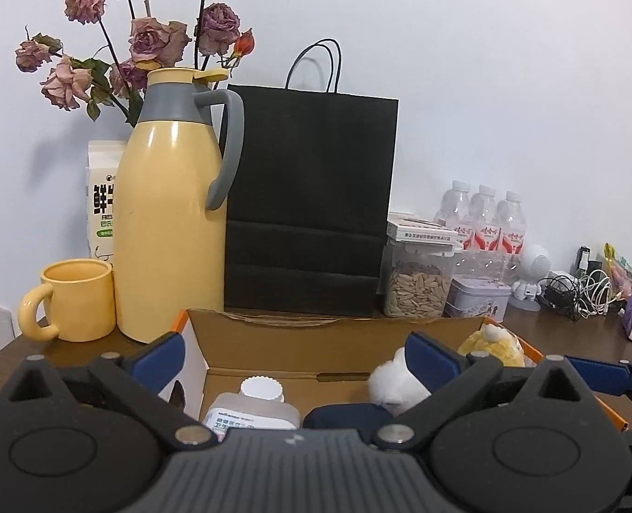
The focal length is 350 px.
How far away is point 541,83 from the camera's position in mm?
572

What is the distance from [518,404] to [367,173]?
1.450 feet

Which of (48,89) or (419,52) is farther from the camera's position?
(419,52)

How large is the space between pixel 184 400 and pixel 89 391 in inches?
7.05

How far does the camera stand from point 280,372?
33.5 cm

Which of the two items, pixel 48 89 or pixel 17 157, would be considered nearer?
pixel 48 89

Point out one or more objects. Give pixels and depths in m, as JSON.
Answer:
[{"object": "black paper bag", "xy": [312, 204], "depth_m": 0.489}, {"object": "yellow thermos jug", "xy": [173, 227], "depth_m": 0.335}, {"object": "sheep", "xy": [492, 343], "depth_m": 0.238}, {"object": "white-capped bottle", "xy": [258, 407], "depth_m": 0.222}, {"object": "cardboard box", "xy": [335, 347], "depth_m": 0.337}, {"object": "yellow mug", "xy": [76, 306], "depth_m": 0.315}]

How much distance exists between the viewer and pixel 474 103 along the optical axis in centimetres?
57.6

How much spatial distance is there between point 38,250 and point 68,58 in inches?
18.01

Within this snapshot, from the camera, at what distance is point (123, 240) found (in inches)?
13.19

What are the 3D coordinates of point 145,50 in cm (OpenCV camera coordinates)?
(-20.2, -24.9, 32.5)

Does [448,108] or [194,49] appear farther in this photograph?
[448,108]

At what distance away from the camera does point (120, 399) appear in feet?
0.219

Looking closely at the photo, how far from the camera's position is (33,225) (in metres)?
0.555

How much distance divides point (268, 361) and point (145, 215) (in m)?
0.197

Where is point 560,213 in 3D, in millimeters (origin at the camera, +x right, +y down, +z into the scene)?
(566, -95, 647)

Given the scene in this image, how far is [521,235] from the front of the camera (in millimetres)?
590

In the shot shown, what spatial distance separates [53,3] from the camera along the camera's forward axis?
1.423 ft
